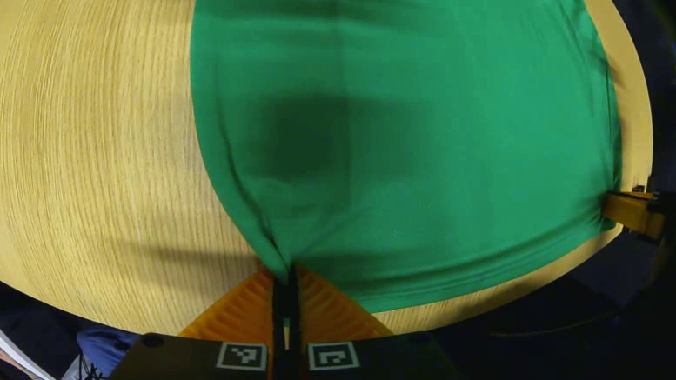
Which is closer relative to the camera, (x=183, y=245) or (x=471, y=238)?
(x=183, y=245)

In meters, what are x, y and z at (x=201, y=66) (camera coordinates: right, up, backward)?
(-0.063, 0.066, -0.107)

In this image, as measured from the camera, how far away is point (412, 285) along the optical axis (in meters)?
0.16

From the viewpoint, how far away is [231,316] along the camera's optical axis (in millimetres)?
93

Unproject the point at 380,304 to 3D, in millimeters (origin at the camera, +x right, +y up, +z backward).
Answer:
(29, -82, -161)

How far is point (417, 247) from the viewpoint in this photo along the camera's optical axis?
6.14 inches

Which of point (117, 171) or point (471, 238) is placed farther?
point (471, 238)

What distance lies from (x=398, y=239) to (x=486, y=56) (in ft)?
0.45

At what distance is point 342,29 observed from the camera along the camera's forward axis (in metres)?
0.12

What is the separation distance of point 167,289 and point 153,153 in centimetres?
9.2

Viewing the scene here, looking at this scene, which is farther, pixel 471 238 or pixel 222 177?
pixel 471 238

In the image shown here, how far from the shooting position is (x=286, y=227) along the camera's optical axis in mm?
135

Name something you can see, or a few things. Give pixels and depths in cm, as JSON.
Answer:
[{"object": "shirt", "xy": [397, 101], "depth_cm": 13.2}]

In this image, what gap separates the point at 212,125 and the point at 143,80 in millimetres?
52

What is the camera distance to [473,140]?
0.15 metres

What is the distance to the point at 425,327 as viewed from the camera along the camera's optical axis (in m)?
0.19

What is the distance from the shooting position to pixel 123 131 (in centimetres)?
11.0

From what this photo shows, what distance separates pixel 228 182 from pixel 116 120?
0.247 ft
